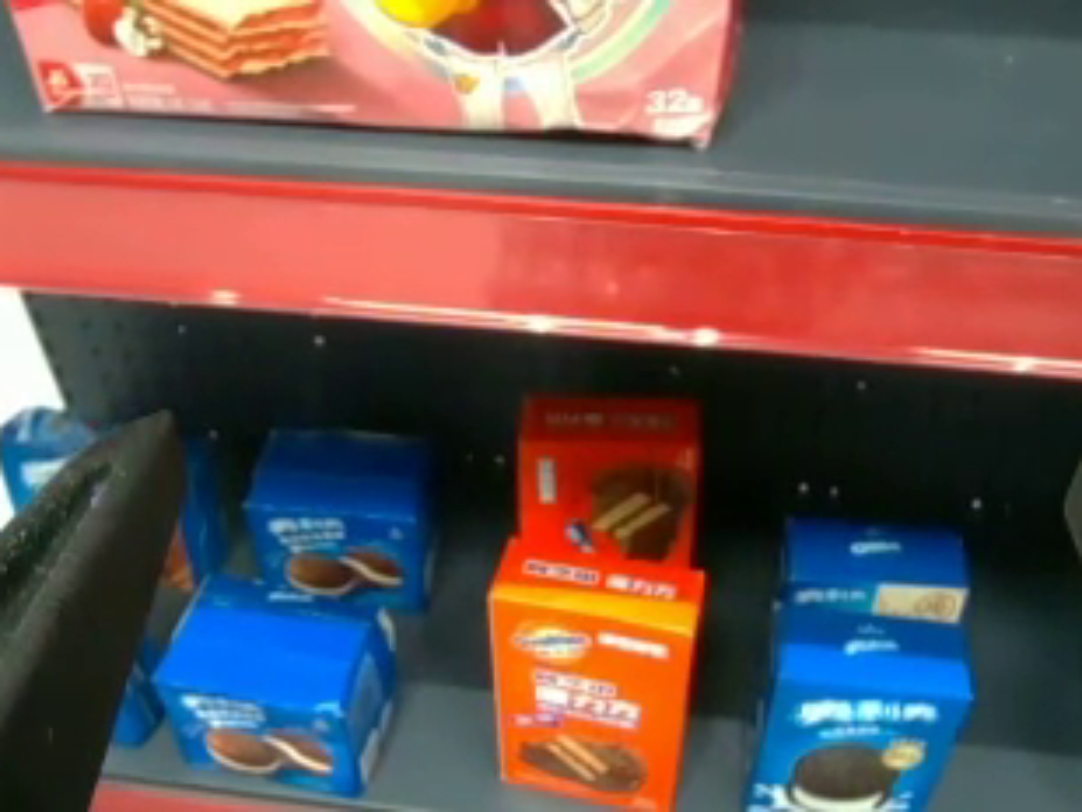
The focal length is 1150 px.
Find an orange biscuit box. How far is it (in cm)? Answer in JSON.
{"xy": [593, 621], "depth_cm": 56.5}
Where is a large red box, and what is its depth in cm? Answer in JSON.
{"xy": [414, 8], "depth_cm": 34.1}
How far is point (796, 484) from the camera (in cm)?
85.6
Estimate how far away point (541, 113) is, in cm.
36.2
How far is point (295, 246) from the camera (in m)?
0.36
